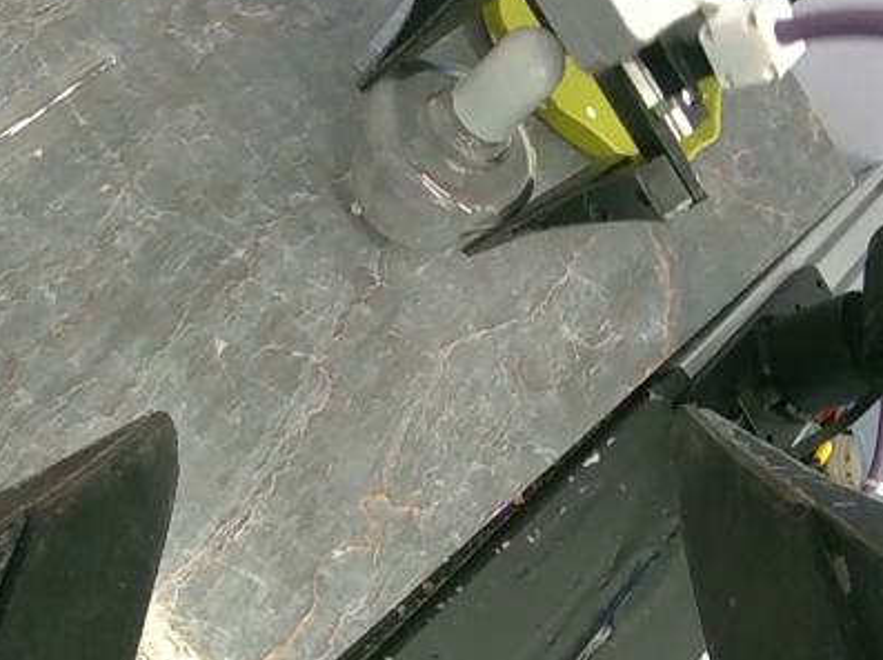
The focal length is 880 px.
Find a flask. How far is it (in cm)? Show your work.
Position in the image: (421, 178)
Edges: (363, 109), (534, 152)
Size in pixels = √((534 - 363)² + (152 - 109)²) = 176 px
Actual size ≈ 7.5 cm
Depth = focal length × actual size / size in pixels = 880 × 7.5 / 176 = 37.5 cm
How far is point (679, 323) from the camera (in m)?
0.51
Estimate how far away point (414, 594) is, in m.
0.35
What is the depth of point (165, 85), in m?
0.36
